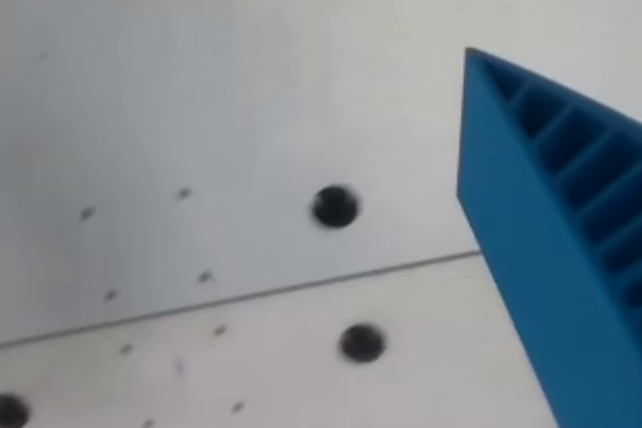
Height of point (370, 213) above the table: 0.0 inches
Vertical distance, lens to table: 15.8 inches
